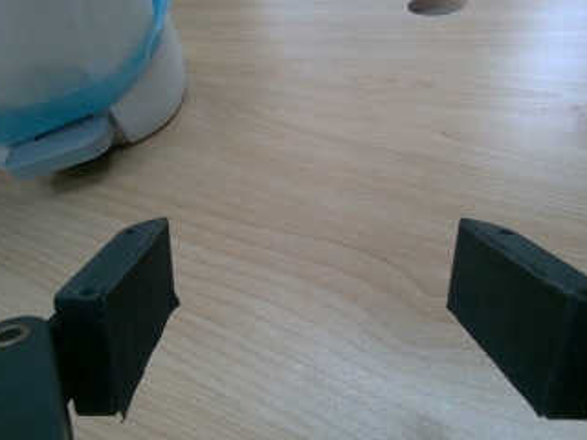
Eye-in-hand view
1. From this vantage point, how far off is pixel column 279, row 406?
Seen from the camera, pixel column 279, row 406 lies at a depth of 151mm.
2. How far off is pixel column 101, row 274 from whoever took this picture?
As far as I can tell, pixel column 101, row 274 is 71mm from the camera.
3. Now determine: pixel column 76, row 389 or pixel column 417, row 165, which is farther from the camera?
In this photo, of pixel column 76, row 389 and pixel column 417, row 165, the more distant one is pixel column 417, row 165.
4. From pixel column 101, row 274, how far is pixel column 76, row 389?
The direct distance between pixel column 101, row 274 and pixel column 76, row 389 works out to 20mm.
